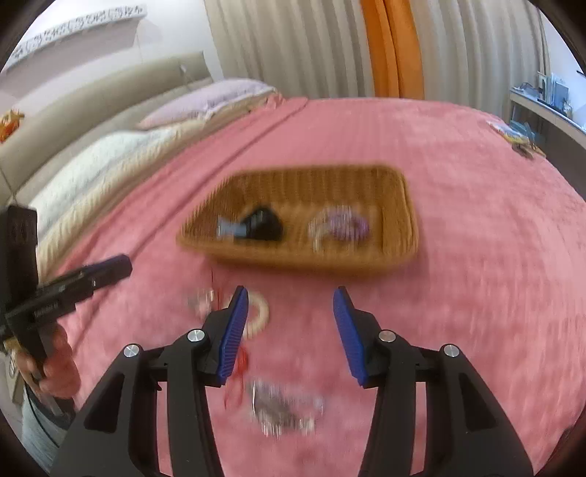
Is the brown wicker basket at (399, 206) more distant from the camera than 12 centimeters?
Yes
